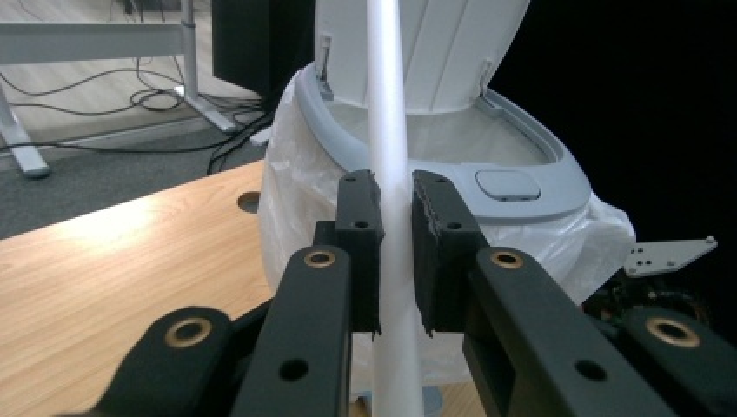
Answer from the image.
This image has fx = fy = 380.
Tell me the distance from the viewpoint to pixel (390, 59). 13.7 cm
Tell me the distance from the viewpoint to pixel (4, 282). 35.6 cm
Tell me the distance from the viewpoint to pixel (110, 91). 186.3 cm
Tell me the distance from the viewpoint to pixel (66, 207). 123.6 cm
Tell me the distance from the viewpoint to pixel (152, 238). 43.7 cm
Tell me the distance from the viewpoint to pixel (228, 141). 175.5 cm
Could you work out the distance between pixel (228, 141) and pixel (122, 351)? 155.3 cm
How far apart are pixel (152, 238) and pixel (66, 207) in real space, point to point? 109.4 cm
